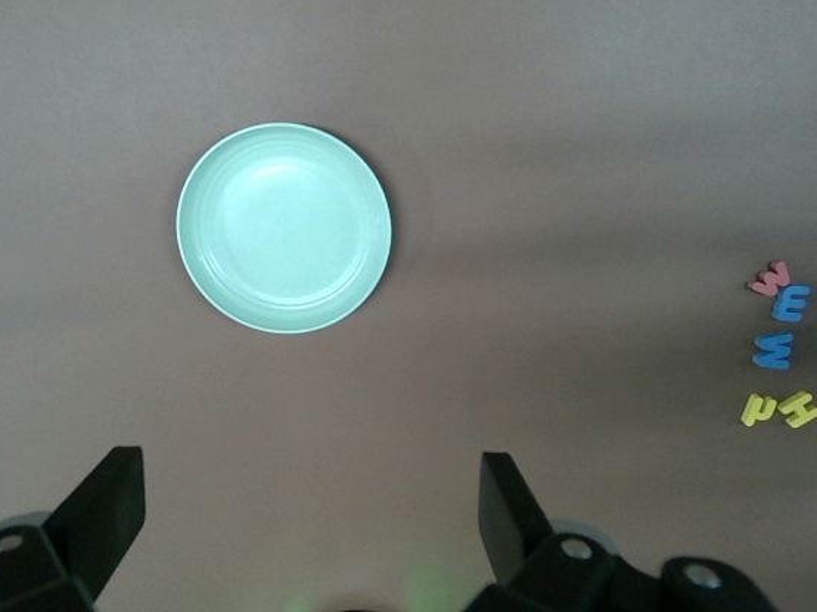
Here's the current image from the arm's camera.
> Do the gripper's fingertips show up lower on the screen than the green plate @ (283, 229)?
Yes
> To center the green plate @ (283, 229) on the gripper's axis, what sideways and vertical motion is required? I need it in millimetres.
53 millimetres to the left, 62 millimetres up
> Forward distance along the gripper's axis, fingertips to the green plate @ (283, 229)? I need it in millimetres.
393 millimetres
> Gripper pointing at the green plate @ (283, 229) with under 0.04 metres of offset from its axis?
No
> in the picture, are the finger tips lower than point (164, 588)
No
